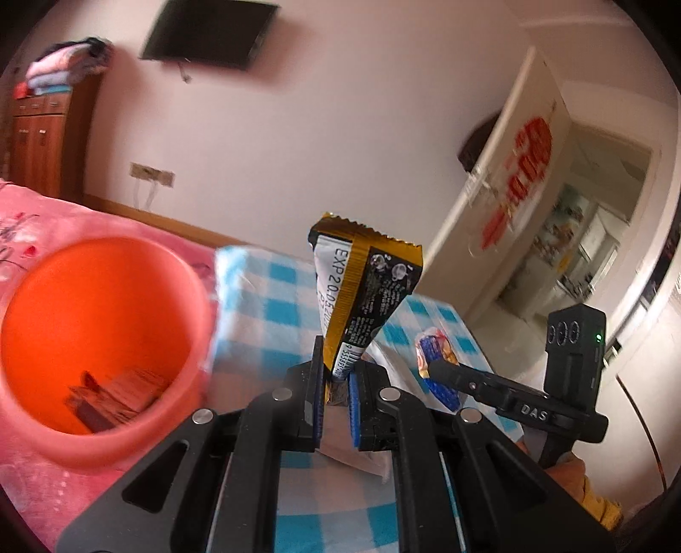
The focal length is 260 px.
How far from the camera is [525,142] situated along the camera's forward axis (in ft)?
3.272

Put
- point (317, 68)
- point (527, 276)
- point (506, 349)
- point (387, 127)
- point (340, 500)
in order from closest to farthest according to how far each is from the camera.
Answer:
point (340, 500), point (317, 68), point (387, 127), point (506, 349), point (527, 276)

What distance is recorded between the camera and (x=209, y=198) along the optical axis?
138.2cm

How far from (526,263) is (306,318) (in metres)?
4.061

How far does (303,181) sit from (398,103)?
2.329 feet

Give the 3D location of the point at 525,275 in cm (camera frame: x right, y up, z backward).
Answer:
(285.3, 3.3, -321.3)

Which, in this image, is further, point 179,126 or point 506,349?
point 506,349

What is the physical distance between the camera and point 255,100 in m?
1.106

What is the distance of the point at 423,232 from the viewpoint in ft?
5.468

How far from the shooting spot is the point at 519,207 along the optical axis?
4.293 feet

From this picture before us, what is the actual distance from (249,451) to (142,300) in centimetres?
26.4

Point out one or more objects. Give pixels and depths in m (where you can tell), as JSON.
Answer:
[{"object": "black-and-gold foil sachet", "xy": [365, 293], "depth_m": 0.081}, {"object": "orange plastic bucket", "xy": [99, 335]}]

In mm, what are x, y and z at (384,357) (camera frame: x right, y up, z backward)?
(69, -114, -360)

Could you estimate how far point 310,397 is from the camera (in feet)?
0.259

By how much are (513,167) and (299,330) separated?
139.6 cm

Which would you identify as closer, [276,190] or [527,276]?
[276,190]

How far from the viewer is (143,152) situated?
113.2cm

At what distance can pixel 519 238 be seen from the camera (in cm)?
154.5
